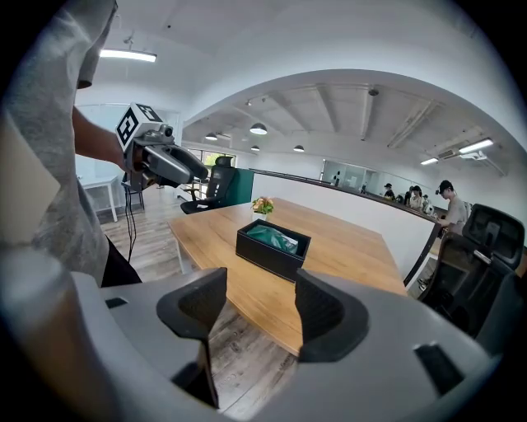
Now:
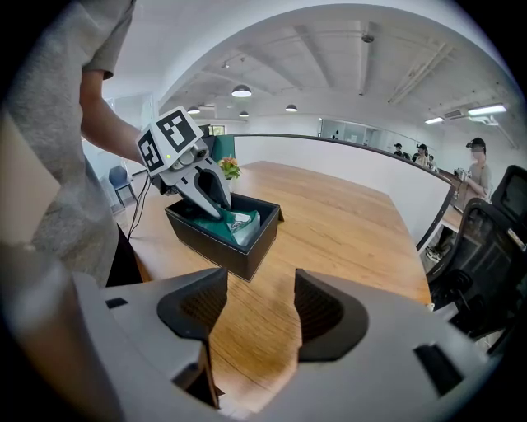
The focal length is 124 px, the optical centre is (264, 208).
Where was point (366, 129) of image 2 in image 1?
[366, 171]
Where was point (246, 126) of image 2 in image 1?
[256, 159]
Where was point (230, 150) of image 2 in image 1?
[249, 183]
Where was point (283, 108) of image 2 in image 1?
[292, 148]
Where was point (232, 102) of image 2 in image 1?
[247, 136]
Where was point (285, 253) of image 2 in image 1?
[311, 268]
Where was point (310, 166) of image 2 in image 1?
[317, 207]
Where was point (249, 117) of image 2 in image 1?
[259, 151]
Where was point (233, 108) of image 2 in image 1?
[247, 141]
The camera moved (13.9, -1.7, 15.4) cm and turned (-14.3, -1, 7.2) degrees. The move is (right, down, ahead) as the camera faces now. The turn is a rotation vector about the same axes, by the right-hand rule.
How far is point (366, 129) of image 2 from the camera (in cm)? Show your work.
In image 1: (366, 171)
Lens distortion: too large to triangulate
Estimated depth: about 380.5 cm
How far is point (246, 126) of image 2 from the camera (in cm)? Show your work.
In image 1: (256, 159)
Lens distortion: too large to triangulate
Estimated depth: about 623.6 cm
